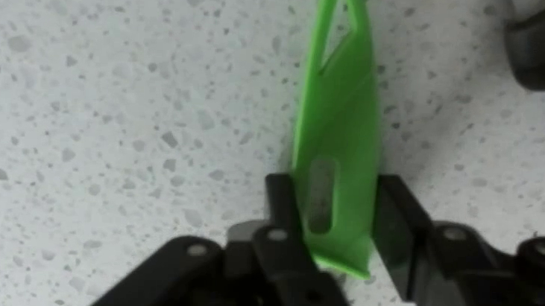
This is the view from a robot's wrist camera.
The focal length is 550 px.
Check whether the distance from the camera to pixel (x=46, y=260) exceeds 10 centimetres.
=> Yes
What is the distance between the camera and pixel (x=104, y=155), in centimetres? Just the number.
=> 16.2
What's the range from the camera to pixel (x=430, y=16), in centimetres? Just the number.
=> 15.7
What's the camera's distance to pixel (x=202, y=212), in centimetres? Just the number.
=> 17.3
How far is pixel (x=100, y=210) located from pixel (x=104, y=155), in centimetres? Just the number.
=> 1.9
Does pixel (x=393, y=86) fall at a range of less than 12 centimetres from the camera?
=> No
